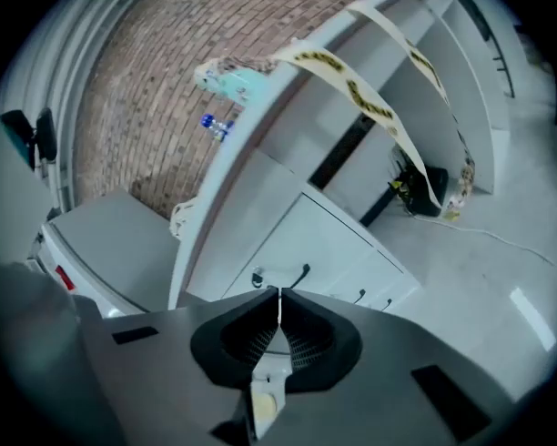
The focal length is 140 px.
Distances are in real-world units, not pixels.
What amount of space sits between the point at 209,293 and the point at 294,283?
0.608ft

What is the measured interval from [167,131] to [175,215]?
67.5 centimetres

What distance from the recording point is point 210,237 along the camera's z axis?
19.7cm

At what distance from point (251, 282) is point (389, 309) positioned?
547 millimetres

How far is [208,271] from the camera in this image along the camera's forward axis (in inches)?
9.14

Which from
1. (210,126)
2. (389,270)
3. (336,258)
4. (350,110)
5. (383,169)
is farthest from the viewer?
(383,169)

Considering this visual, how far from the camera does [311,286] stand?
10.47 inches

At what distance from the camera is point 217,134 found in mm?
337

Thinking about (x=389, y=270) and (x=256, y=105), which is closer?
(x=256, y=105)

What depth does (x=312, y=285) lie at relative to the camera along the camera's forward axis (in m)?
0.265

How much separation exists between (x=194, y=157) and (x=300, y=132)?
0.696 m

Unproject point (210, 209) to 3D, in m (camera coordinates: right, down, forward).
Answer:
(-0.064, -0.012, 0.122)

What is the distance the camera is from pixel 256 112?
8.1 cm

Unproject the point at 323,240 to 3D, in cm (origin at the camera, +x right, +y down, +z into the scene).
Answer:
(7.2, 2.8, 21.3)

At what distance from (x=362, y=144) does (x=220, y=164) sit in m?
0.637

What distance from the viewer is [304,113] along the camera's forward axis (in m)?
0.137

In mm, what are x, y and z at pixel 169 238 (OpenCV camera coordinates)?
(-576, 85, 619)

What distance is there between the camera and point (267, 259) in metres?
0.225

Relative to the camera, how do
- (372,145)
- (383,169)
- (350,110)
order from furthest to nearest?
(383,169) → (372,145) → (350,110)

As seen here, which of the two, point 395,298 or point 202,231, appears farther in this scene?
point 395,298

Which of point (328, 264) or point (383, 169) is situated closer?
point (328, 264)

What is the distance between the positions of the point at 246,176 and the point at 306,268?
0.591ft

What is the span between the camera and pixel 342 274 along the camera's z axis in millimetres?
257
